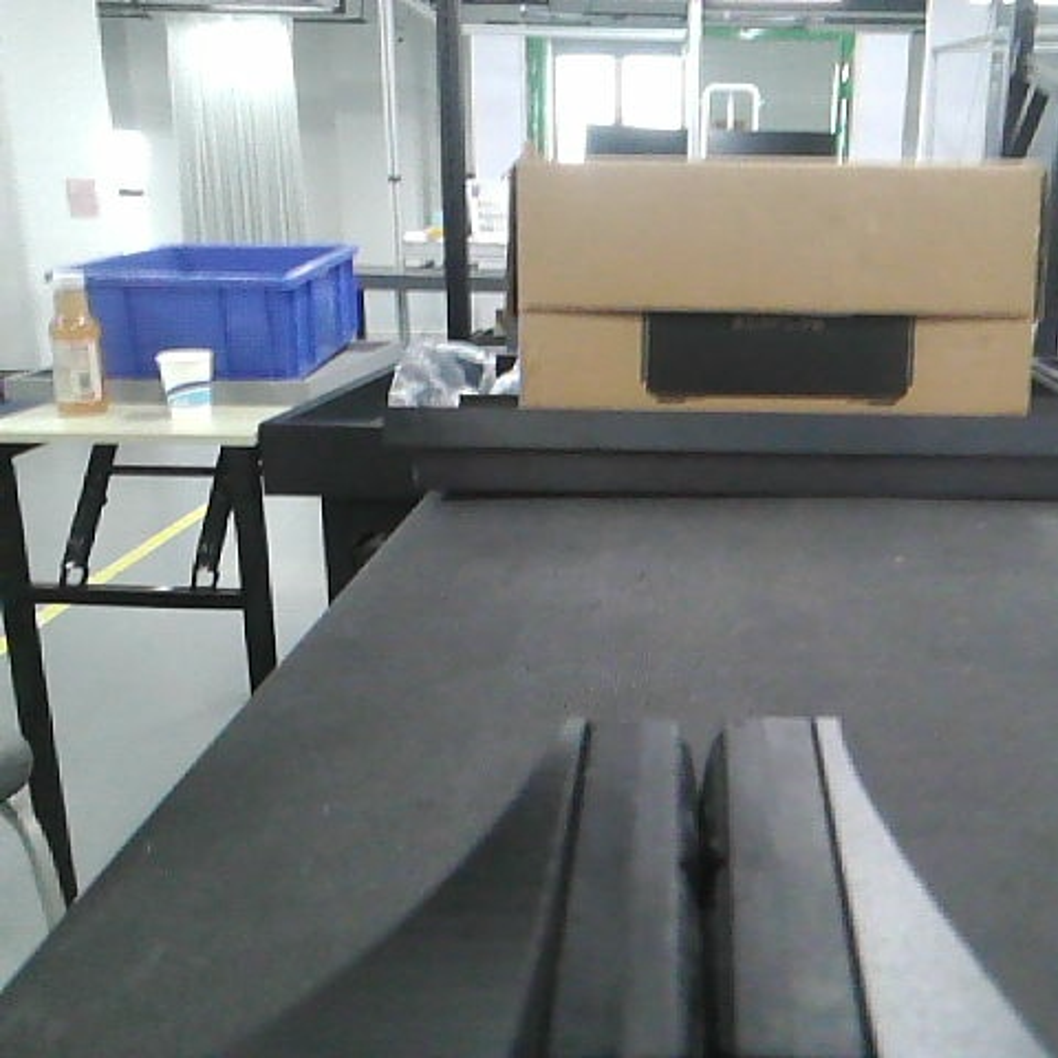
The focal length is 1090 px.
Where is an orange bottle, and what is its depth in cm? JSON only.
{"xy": [78, 344], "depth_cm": 135.5}
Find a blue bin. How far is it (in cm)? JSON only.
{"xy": [217, 305], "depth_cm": 139.0}
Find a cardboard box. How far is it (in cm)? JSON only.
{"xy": [776, 285], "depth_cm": 92.3}
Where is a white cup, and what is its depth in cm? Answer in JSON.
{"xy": [188, 382], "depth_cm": 133.6}
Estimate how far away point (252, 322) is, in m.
1.394
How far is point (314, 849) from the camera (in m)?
0.464
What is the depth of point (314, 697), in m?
0.601
